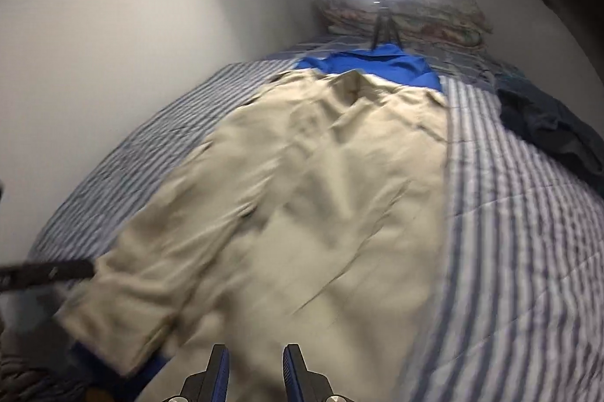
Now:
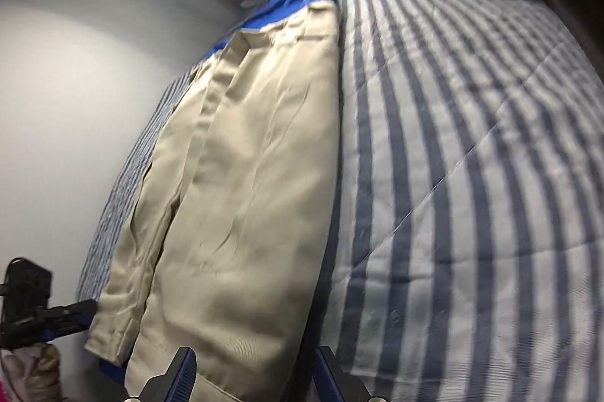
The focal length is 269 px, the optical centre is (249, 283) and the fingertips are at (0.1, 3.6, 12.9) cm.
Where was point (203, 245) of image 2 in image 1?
[292, 289]
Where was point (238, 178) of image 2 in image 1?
[335, 235]
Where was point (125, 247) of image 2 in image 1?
[151, 224]
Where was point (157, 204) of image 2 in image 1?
[206, 196]
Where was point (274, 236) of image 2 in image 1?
[387, 332]
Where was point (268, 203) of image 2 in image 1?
[384, 296]
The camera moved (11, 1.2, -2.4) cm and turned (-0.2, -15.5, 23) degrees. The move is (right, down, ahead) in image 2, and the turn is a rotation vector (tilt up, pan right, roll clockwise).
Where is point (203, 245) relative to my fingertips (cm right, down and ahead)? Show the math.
Same point in image 1: (292, 289)
Lens distortion: small
Corrected for the turn = (292, 289) rotated by (0.2, 15.5, -23) degrees = (369, 254)
Parallax in x = 369 - 203 = 166 px
Pixels from centre = 369 - 249 = 120 px
Depth = (focal length * move right - pixels from centre * move ahead) / parallax = (269 * 11 - 120 * (-2.4)) / 166 = (2959 - (-288)) / 166 = 3247 / 166 = 19.6 cm
Right of the camera = (x - centre x) * depth / focal length = (203 - 249) * 19.6 / 269 = -3.4 cm
Down from the camera = (y - centre y) * depth / focal length = (245 - 283) * 19.6 / 269 = -2.8 cm
Offset = (right, down, depth) - fingertips = (-3.4, -2.8, 19.6) - (0.1, 3.6, 12.9) = (-3.5, -6.4, 6.7) cm
Between the fingers? no
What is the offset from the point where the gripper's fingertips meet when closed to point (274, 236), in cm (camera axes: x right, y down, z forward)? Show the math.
Same point in image 1: (387, 332)
Lens distortion: too large to triangulate
Estimated depth ≈ 14.5 cm
Right of the camera = (x - centre x) * depth / focal length = (274 - 249) * 14.5 / 269 = 1.3 cm
Down from the camera = (y - centre y) * depth / focal length = (236 - 283) * 14.5 / 269 = -2.5 cm
Offset = (right, down, depth) - fingertips = (1.3, -2.5, 14.5) - (0.1, 3.6, 12.9) = (1.2, -6.1, 1.6) cm
Between the fingers? no
